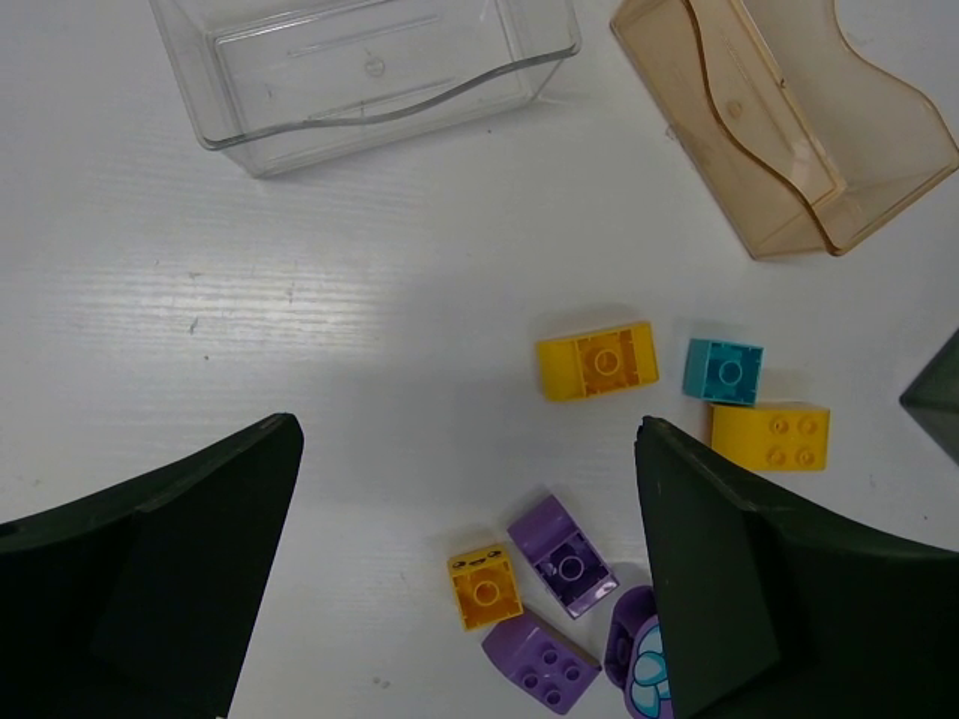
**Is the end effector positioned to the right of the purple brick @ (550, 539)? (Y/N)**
N

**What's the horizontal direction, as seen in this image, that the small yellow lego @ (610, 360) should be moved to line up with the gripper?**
left

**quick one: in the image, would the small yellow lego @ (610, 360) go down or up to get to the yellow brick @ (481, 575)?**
down

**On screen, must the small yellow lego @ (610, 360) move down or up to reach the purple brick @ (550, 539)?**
down

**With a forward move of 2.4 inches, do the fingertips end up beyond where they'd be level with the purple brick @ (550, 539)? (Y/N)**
Y

